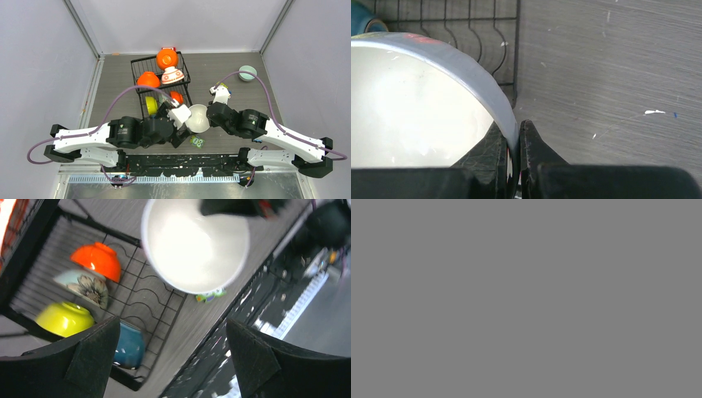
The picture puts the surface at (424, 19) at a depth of 37.4cm.
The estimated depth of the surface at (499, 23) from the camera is 37.2cm.
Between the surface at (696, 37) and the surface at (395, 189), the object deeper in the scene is the surface at (696, 37).
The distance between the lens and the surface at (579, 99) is 36.7cm.
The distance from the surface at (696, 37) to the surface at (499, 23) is 27.7cm.
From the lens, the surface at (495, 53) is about 37.2cm away.
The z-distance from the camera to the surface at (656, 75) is 36.0cm.
